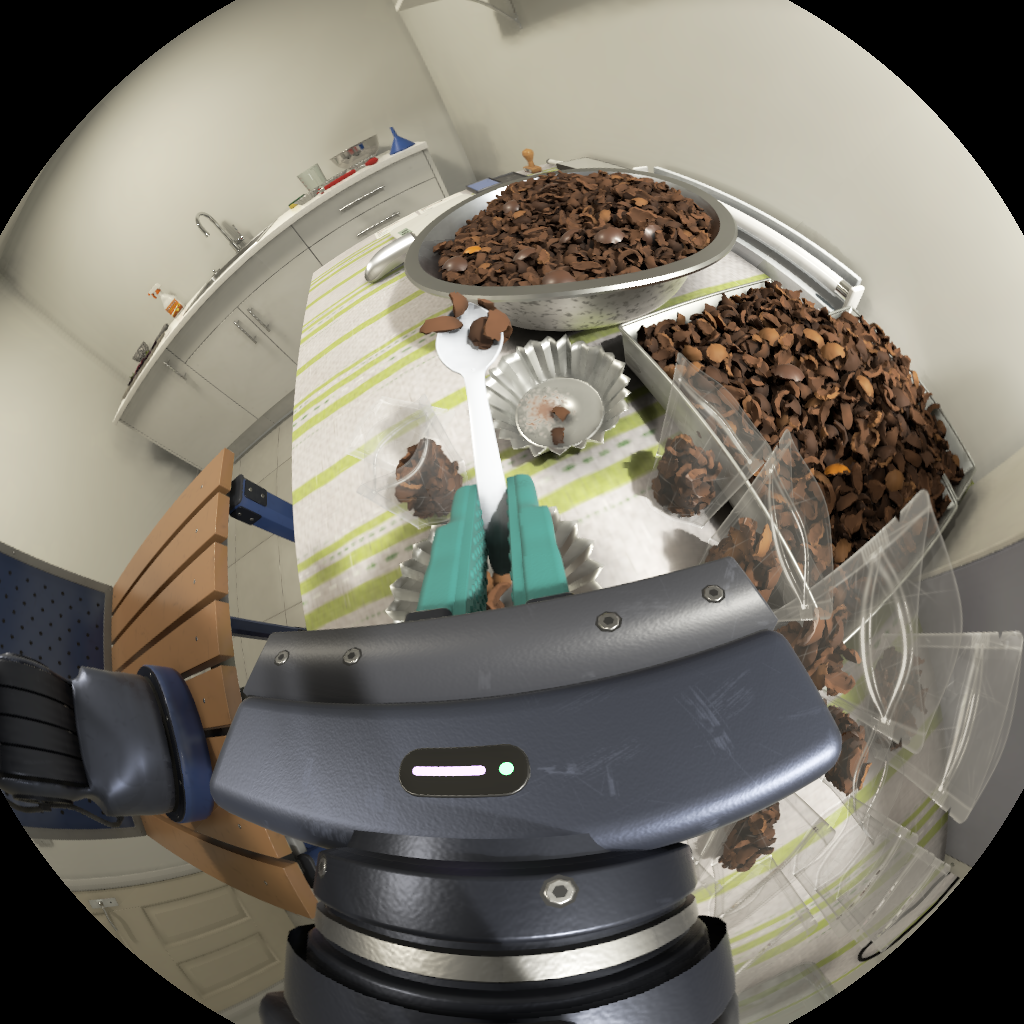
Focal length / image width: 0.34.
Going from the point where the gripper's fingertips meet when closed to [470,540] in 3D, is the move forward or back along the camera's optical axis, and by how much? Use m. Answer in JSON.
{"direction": "back", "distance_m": 0.040}

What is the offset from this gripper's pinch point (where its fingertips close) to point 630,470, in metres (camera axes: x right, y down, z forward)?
(0.106, -0.029, 0.129)

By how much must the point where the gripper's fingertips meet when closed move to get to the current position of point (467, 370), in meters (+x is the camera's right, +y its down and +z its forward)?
(-0.016, -0.064, 0.010)

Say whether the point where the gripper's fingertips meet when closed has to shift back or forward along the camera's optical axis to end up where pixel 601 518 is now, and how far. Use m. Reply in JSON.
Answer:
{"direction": "forward", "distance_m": 0.122}

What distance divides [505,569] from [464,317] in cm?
14.1

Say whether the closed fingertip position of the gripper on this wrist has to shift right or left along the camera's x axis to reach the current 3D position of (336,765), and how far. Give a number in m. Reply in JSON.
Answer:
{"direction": "left", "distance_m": 0.021}

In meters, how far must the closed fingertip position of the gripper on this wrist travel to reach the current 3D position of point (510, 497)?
0.023

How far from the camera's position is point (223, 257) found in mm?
1105

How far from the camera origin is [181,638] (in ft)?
0.876

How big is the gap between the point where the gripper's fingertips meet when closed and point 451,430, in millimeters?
217

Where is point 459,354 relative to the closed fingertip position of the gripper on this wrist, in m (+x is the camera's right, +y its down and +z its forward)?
(-0.021, -0.078, 0.018)

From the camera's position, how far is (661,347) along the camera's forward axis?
27.2 centimetres

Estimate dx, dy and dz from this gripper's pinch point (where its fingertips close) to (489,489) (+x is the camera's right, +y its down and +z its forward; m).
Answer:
(-0.003, -0.004, -0.012)

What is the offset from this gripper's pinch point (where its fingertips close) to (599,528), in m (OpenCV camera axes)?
(0.076, 0.018, 0.120)

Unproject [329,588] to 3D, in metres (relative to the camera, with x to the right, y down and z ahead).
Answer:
(-0.188, 0.079, 0.323)

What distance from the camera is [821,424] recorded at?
199 mm

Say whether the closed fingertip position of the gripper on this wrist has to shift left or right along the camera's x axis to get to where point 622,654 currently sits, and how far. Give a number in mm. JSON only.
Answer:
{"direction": "right", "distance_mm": 24}

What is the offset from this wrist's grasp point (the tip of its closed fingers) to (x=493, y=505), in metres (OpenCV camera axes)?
(-0.001, 0.003, -0.014)
